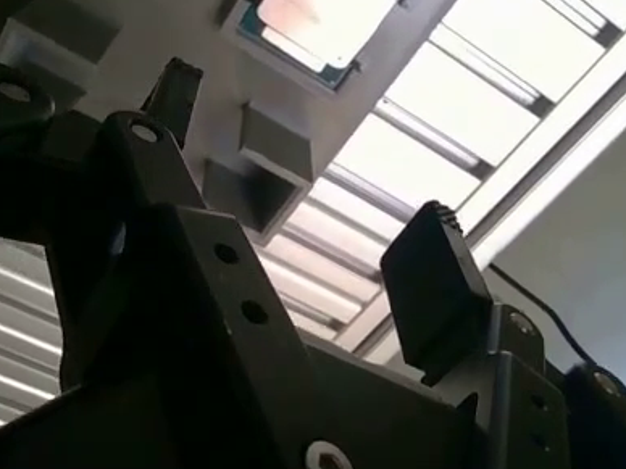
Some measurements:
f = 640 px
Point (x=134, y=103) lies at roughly 26.8cm from the camera.
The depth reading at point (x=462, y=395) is 10.2cm.
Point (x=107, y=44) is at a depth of 24.2cm.
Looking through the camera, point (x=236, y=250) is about 8.7cm away.
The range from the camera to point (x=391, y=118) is 28.8cm.
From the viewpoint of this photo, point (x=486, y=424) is 8.8cm away.
